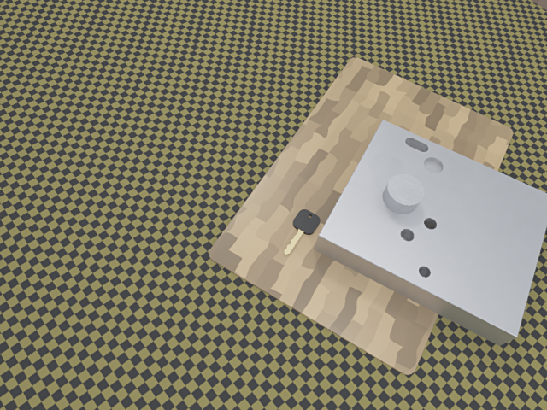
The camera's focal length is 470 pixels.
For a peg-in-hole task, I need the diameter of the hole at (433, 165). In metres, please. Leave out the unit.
0.02
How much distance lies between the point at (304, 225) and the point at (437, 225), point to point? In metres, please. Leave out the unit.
0.14
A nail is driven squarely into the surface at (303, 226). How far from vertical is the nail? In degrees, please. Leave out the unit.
1
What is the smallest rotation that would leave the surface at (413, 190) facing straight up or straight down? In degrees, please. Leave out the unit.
0
